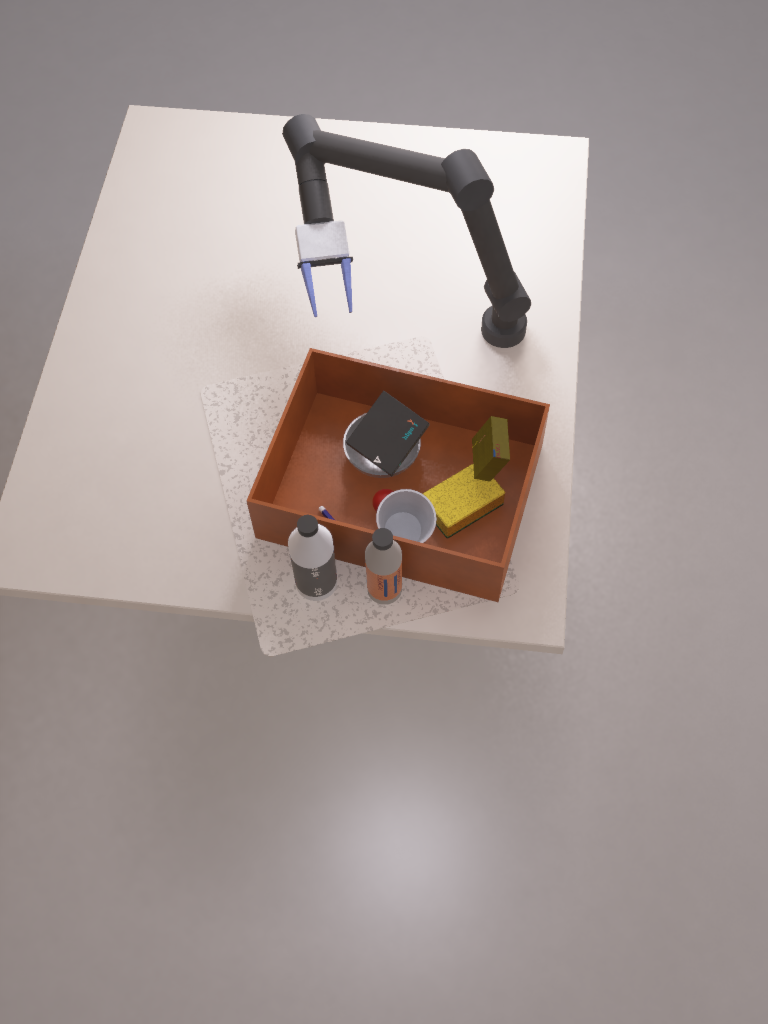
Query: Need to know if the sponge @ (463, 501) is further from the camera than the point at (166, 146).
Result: no
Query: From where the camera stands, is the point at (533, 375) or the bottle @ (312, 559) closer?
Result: bottle @ (312, 559)
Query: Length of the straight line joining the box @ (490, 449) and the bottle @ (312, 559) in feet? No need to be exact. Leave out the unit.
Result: 1
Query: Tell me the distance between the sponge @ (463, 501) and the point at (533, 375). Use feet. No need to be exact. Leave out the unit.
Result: 1
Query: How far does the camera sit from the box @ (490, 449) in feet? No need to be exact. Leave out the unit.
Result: 6
